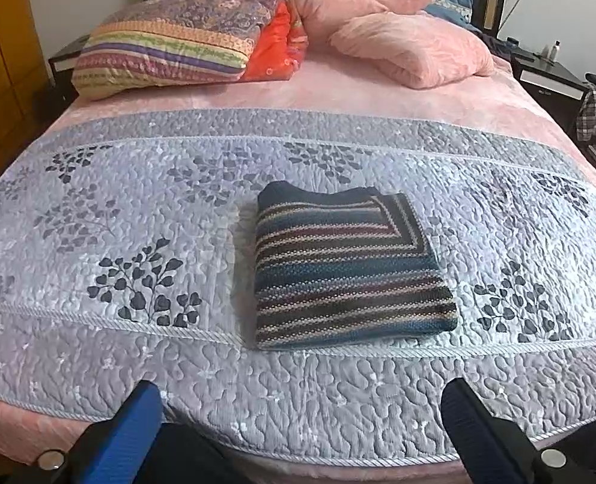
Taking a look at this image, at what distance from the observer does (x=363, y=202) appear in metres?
0.600

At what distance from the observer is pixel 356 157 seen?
75.9 centimetres

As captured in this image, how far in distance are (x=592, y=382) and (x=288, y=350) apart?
471mm

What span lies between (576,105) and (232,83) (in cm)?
193.4

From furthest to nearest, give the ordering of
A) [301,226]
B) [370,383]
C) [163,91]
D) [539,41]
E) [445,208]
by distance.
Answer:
[539,41] > [163,91] > [445,208] > [301,226] > [370,383]

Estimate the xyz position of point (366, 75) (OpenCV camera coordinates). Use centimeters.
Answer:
(21.8, -54.7, 109.9)

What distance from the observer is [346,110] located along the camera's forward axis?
0.913m

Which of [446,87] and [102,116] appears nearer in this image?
[102,116]

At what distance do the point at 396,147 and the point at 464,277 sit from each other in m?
0.372

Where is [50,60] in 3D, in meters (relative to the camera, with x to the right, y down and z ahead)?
(-1.405, -1.080, 1.567)

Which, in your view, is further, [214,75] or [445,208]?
[214,75]

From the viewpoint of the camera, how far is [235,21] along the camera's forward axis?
89.2 cm

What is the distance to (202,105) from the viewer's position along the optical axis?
3.048 feet

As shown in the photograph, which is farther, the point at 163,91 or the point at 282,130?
the point at 163,91

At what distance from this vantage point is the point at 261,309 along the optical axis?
0.465 metres

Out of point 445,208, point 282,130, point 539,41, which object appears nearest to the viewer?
point 445,208

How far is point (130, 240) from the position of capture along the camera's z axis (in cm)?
58.4

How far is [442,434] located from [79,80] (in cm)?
130.8

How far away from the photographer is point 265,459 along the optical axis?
0.365m

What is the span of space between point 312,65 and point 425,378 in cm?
106.3

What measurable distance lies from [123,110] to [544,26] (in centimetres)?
225.2

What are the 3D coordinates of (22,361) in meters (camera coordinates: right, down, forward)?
(-0.411, 0.164, 0.411)

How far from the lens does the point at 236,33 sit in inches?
35.01
